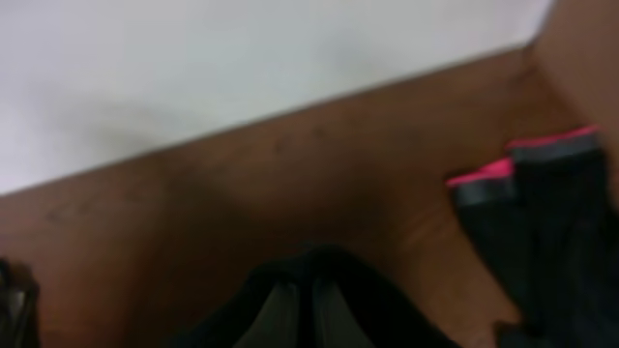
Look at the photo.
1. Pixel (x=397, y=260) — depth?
Around 19.5 inches
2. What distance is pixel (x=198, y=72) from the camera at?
Around 22.2 inches
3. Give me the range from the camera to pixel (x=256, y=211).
Around 23.2 inches
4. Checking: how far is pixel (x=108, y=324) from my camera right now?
Around 21.4 inches
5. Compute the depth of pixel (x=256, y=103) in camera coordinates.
Around 25.8 inches
